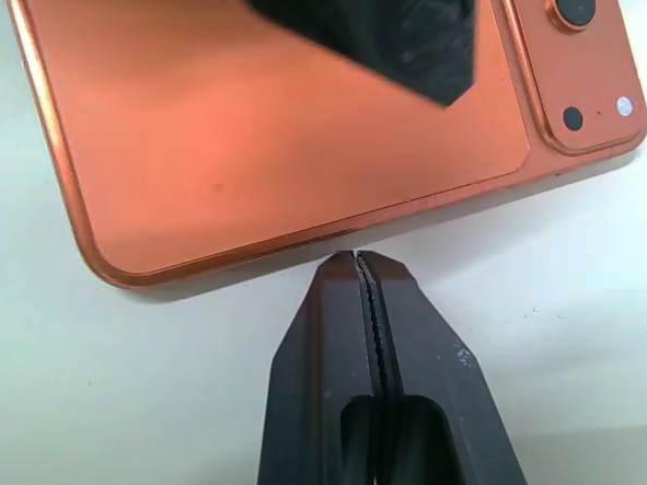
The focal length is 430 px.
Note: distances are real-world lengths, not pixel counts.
the spot at pixel (600, 106) to the spot at pixel (468, 302) straight line ... 7 cm
viewer distance to the spot at pixel (468, 302) ... 11 cm
closer: the spot at pixel (71, 407) or the spot at pixel (609, 181) ... the spot at pixel (71, 407)
the spot at pixel (244, 283) vs the spot at pixel (600, 106) closest ... the spot at pixel (244, 283)
the spot at pixel (92, 251) compared to the spot at pixel (542, 42), nearer ... the spot at pixel (92, 251)
